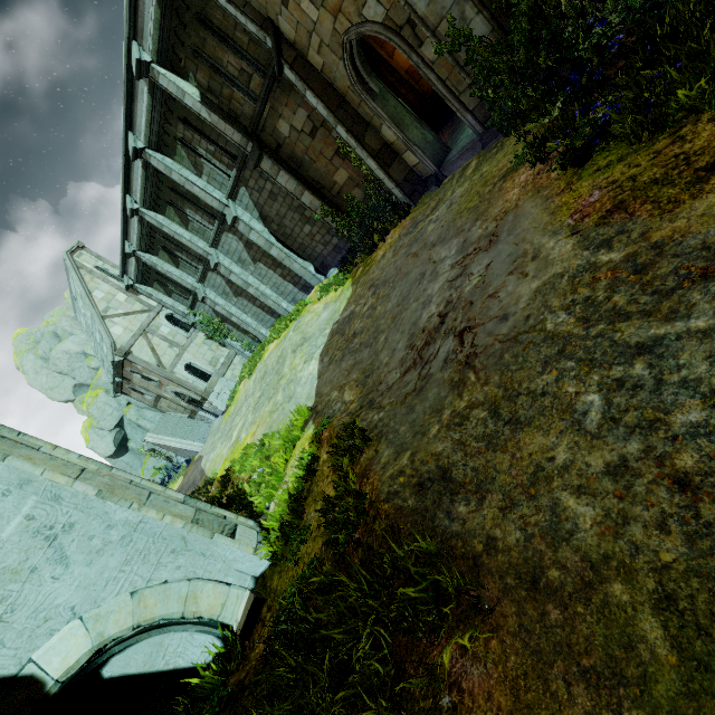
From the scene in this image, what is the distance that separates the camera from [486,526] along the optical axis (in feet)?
10.0

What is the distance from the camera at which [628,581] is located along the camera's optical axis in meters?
2.17

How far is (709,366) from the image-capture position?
2.36 m

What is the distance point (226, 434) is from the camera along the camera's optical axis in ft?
63.6

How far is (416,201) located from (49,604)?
468 inches

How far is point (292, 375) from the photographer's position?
36.6 feet

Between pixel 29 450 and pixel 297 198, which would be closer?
pixel 29 450

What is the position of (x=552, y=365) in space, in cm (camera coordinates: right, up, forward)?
(187, -8, 342)

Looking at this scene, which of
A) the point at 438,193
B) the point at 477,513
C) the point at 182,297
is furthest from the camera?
the point at 182,297

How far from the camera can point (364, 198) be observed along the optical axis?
13.9 m

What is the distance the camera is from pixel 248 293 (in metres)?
21.0

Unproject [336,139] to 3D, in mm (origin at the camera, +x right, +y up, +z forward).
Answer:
(-724, 7656, 12531)

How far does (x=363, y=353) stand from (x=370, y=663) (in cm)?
584

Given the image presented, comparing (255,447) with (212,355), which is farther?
(212,355)

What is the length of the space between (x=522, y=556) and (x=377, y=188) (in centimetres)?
1293

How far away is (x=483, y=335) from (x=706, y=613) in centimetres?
318

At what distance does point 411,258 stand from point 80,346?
38.9 m

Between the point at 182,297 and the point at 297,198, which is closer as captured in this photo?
the point at 297,198

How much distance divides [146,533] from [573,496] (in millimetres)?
5256

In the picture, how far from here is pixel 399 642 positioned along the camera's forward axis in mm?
2936

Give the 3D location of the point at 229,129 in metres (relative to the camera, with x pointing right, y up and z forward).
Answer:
(-4.72, 8.42, 13.18)

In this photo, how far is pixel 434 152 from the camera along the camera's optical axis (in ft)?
33.0

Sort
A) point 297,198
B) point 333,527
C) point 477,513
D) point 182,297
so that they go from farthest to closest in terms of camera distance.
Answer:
point 182,297 → point 297,198 → point 333,527 → point 477,513
